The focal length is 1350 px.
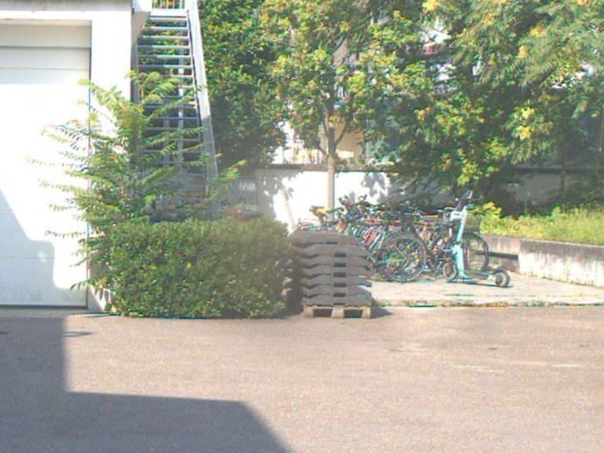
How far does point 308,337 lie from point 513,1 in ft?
39.4

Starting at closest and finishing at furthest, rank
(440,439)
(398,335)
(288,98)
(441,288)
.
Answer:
(440,439) → (398,335) → (441,288) → (288,98)

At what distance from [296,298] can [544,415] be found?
801 cm

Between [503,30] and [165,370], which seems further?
[503,30]

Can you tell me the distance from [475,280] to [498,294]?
2394 millimetres

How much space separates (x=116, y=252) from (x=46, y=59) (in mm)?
3443

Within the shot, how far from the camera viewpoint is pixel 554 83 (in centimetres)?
2741

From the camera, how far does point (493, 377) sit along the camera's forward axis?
11593 millimetres

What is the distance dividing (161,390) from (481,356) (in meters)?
4.16

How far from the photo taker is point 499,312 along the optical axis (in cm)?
1737

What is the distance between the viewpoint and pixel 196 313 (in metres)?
15.8

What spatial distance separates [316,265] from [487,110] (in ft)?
33.0

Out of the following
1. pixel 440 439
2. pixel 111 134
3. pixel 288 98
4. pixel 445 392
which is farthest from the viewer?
pixel 288 98

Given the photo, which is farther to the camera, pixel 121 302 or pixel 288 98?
pixel 288 98

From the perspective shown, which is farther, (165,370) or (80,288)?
(80,288)

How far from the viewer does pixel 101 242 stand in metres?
17.0

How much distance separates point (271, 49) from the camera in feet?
97.0

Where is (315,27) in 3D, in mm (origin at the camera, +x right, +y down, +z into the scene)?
(222, -3329, 23900)

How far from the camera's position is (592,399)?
10.5 metres

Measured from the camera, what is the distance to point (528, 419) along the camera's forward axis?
932 centimetres

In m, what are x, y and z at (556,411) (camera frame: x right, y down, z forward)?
(1.76, 1.23, 9.84)

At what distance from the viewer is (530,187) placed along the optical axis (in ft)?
99.5

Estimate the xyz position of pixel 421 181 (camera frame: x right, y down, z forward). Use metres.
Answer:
(2.55, -0.92, 29.88)
